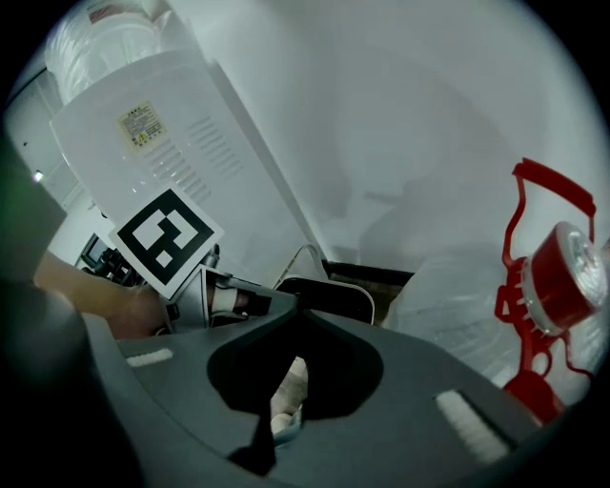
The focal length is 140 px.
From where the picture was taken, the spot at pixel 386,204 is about 26.3 cm away.
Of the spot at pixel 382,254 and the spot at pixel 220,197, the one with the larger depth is the spot at pixel 382,254.
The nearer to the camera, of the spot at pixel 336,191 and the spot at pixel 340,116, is the spot at pixel 340,116.
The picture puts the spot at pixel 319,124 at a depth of 20.1 cm.
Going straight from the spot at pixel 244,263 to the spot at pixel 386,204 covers 31.5 cm.
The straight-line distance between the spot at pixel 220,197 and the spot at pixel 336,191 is 22.9 cm.
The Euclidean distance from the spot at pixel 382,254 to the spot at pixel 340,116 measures 35.3 cm.
